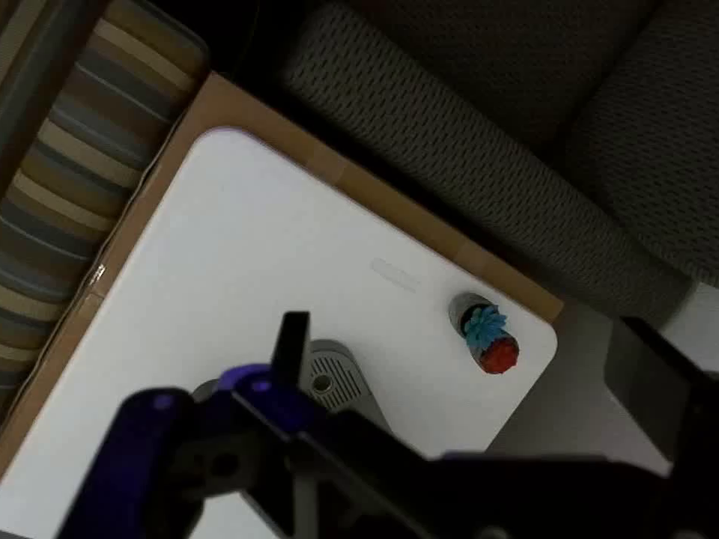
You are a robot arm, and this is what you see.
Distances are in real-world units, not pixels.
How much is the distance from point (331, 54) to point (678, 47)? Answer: About 56.1 centimetres.
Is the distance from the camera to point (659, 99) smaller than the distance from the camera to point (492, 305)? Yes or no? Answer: No
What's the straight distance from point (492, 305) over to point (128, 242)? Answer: Around 46.8 centimetres, point to point.
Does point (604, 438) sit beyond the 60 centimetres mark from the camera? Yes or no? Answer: Yes
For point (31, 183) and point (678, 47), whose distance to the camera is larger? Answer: Point (678, 47).
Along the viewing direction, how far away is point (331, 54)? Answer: I'd say 70.1 centimetres.
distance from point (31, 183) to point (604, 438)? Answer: Roughly 93.2 centimetres.
